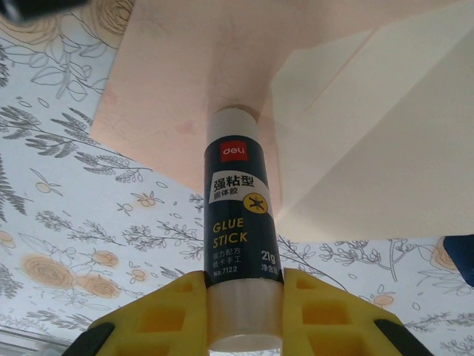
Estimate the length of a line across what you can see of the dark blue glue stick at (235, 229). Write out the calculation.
Physical size ≈ 2.3 cm
Opposite edges: (204, 231), (274, 228)
Apparent size = √((274 − 204)² + (231 − 228)²) = 70 px
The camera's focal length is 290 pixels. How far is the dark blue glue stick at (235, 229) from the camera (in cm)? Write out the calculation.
Depth = focal length × physical size ÷ apparent size = 290 × 2.3 ÷ 70 = 9.5 cm
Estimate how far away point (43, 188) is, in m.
0.173
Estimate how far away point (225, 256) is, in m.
0.084
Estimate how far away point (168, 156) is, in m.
0.152
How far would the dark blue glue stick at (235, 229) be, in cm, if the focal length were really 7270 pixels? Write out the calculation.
Depth = focal length × physical size ÷ apparent size = 7270 × 2.3 ÷ 70 = 238.9 cm
